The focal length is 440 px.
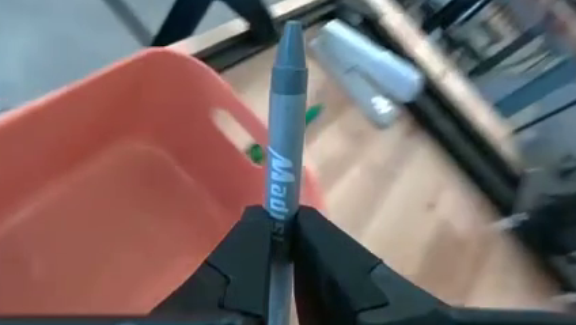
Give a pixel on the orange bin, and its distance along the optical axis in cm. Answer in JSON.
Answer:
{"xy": [65, 231], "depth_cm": 24.4}

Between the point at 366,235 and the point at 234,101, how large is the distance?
0.608 ft

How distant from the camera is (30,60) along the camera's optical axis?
1.260m

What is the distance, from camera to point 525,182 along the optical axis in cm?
54.9

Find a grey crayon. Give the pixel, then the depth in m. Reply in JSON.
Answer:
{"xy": [281, 109], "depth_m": 0.091}

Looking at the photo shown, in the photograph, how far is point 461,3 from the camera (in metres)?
2.224

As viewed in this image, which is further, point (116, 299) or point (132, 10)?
point (132, 10)

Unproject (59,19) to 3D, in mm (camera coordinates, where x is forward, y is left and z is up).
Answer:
(1393, 769, 480)

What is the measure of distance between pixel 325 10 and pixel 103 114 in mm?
332

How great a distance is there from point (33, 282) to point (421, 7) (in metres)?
2.497

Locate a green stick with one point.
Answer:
(311, 114)

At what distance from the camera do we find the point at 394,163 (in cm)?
46.5

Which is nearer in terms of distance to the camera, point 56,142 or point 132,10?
point 56,142

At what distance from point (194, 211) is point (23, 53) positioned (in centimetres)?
126.7

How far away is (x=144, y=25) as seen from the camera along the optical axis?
1.601 m

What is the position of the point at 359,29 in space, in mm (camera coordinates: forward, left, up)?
(537, -84, 160)

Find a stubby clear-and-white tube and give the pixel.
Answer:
(370, 61)

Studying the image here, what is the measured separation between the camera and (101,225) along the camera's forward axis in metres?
0.258

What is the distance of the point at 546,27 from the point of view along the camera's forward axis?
4.242ft

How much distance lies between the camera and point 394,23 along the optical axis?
1.990 ft

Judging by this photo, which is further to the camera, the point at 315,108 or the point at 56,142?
the point at 315,108
